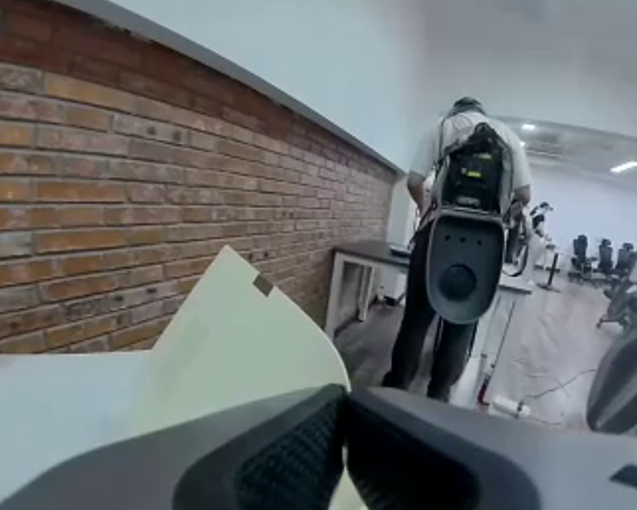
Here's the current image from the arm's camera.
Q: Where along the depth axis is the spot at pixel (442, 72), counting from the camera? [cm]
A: ~264.1 centimetres
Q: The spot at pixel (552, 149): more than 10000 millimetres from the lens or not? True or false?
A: False
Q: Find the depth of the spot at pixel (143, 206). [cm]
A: ~78.4 centimetres
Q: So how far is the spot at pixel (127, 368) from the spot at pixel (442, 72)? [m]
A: ~3.426 metres
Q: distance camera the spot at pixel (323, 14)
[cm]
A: ~107.3 centimetres
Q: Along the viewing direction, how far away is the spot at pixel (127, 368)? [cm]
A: ~46.6 centimetres
